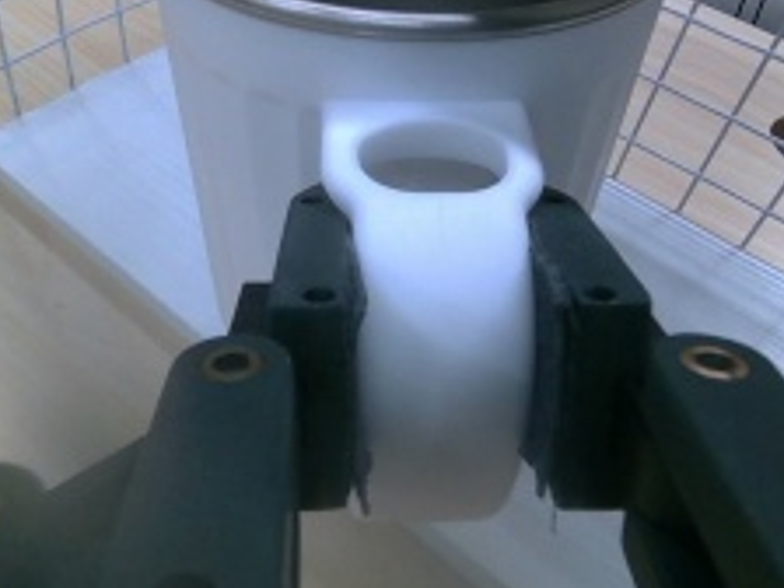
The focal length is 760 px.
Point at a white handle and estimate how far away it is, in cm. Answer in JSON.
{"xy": [446, 376], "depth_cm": 7.8}
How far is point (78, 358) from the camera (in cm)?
22.8
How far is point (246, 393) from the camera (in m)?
0.064
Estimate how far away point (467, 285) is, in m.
0.079
